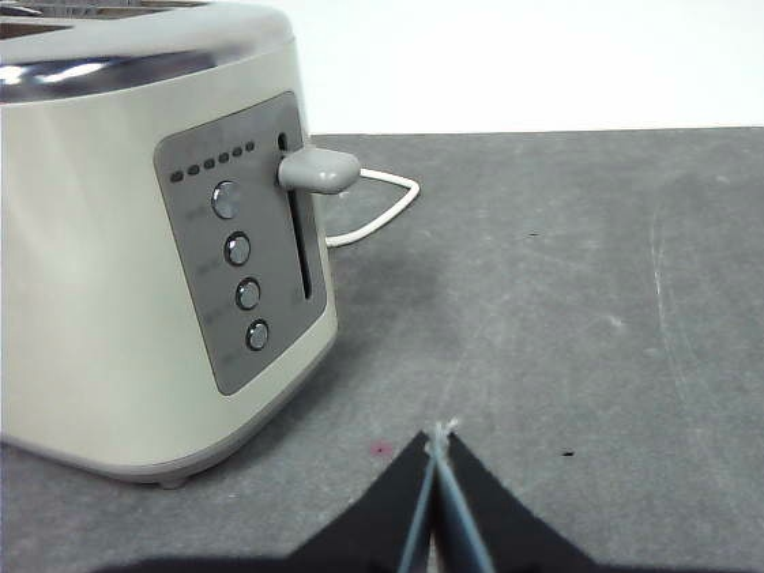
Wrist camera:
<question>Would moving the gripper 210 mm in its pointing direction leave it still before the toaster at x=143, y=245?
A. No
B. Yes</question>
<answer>A</answer>
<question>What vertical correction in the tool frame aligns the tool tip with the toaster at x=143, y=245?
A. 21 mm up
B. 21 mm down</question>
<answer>A</answer>
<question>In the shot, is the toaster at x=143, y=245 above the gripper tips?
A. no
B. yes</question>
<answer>B</answer>
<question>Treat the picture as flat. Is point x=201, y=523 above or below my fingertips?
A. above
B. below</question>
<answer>B</answer>
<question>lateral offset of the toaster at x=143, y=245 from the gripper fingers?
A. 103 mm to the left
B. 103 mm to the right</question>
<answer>A</answer>
